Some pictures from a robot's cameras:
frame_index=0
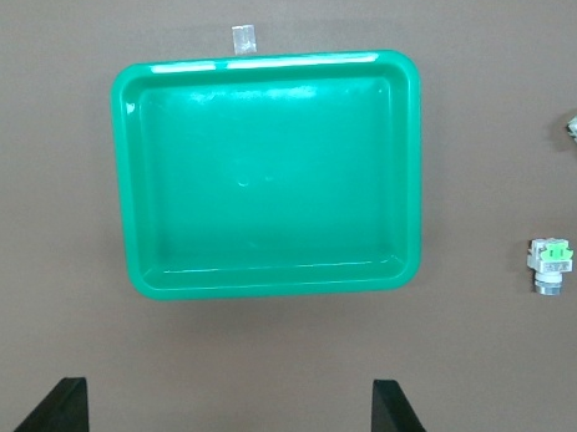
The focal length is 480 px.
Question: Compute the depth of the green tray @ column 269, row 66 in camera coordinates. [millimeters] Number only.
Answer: 511

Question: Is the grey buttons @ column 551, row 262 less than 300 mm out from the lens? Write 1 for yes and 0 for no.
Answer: 0

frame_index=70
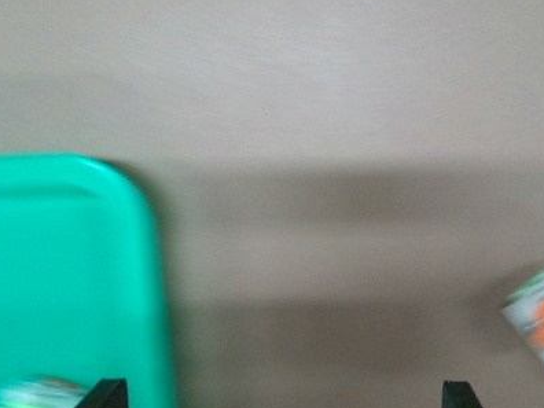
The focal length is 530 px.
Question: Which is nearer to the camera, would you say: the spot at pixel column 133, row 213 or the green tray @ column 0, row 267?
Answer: spot at pixel column 133, row 213

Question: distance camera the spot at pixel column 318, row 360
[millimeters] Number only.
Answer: 291

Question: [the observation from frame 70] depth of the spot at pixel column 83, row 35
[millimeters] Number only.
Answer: 275

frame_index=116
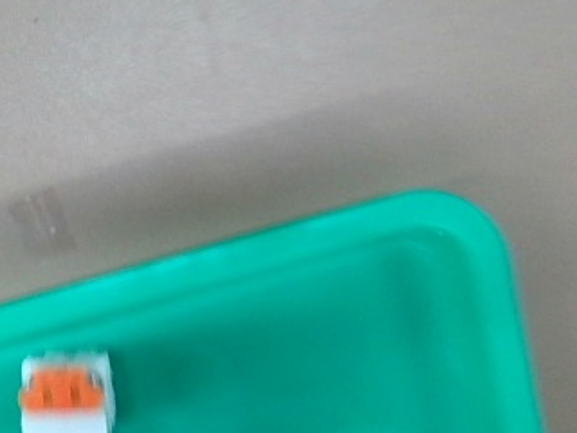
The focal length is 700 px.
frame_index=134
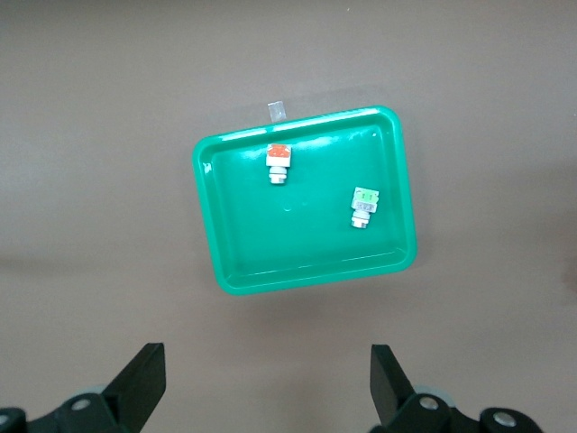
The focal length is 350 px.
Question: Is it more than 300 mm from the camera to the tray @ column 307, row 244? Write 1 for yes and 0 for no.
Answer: 1

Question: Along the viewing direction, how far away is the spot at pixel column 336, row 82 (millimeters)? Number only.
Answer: 556

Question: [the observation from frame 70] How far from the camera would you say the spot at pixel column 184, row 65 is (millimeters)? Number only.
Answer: 271

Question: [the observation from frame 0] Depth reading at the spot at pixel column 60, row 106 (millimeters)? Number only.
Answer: 530

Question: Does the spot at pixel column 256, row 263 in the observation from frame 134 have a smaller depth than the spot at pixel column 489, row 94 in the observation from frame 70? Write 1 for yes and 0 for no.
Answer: 0

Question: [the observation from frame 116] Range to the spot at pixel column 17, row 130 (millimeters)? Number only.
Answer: 293

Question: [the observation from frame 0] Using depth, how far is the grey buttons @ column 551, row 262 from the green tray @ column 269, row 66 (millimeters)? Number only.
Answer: 387

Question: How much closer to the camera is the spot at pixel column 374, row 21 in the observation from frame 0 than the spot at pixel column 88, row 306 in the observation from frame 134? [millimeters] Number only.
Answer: 98

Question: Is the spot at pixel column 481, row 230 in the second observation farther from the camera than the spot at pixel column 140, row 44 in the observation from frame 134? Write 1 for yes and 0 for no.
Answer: 0

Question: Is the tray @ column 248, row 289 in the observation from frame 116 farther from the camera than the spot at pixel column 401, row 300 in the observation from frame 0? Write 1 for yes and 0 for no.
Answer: 0

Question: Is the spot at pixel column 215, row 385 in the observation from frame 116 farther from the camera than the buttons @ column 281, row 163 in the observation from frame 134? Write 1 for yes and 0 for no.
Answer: 0

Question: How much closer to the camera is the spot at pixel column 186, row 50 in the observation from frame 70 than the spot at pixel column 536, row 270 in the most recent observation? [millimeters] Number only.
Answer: 310

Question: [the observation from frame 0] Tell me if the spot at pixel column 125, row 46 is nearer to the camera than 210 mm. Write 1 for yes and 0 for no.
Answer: 0

